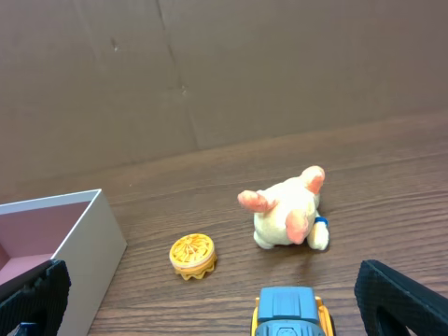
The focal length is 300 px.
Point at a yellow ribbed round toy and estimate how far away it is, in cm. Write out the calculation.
Position in the image: (193, 257)
Edges: (173, 265), (214, 248)
Apparent size = sqrt((214 - 173)^2 + (265 - 248)^2) = 44 px
Physical size: about 4.8 cm
Distance from the camera = focal length * physical size / apparent size = 300 * 4.8 / 44 = 32.7 cm
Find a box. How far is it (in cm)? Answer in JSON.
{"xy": [15, 234], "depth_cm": 42.6}
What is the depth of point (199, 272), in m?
0.326
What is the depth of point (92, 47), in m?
0.558
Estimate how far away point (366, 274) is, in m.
0.089
